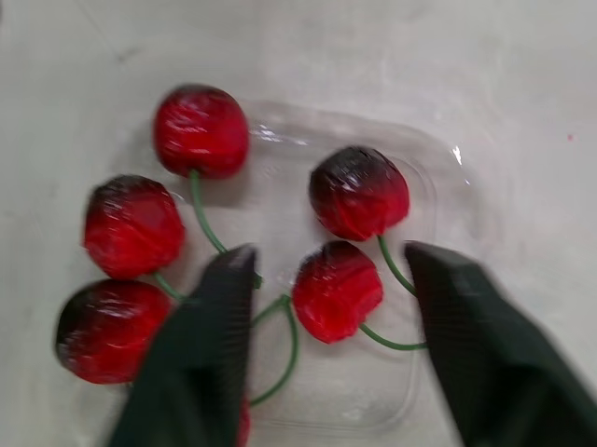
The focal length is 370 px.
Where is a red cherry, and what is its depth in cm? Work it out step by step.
Pixel: (133, 237)
Endpoints: (107, 181), (152, 271)
Apparent span = sqrt((152 - 107)^2 + (271 - 181)^2) = 101 px
Real span: about 3.0 cm
Distance from the camera = focal length * real span / apparent span = 370 * 3.0 / 101 = 11.0 cm
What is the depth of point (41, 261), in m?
0.119
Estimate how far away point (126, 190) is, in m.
0.106
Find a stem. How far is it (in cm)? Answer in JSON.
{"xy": [396, 346], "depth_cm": 12.8}
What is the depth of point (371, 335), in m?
0.128
